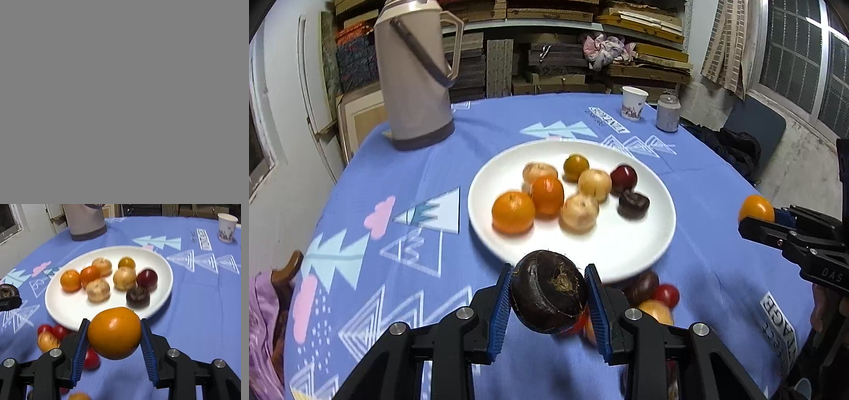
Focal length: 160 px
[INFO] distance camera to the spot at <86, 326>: 108 millimetres.
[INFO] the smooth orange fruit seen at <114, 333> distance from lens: 101 millimetres.
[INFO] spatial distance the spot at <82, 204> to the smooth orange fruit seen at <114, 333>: 543 millimetres.
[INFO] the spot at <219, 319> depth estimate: 230 millimetres.
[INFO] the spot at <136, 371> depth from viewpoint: 200 millimetres.
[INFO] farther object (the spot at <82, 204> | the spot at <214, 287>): The spot at <82, 204>.
